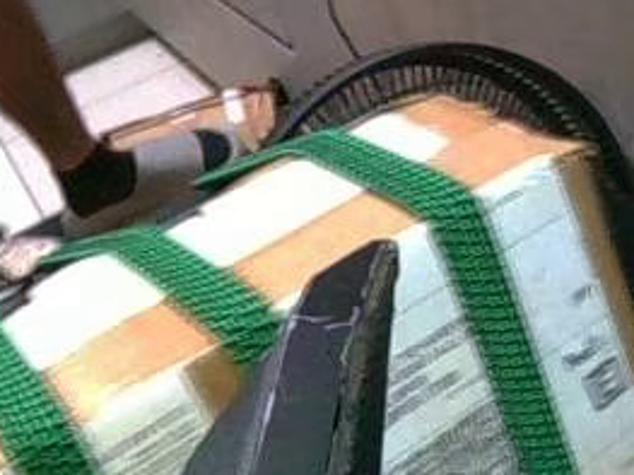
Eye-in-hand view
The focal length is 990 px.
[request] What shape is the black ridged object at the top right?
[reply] curved, like an arc
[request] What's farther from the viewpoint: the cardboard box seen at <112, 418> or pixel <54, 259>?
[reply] pixel <54, 259>
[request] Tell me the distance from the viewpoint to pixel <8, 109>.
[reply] approximately 110.7 centimeters
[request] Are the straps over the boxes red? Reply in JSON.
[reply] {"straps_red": false, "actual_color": "green"}
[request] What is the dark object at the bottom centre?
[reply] a black gripper finger
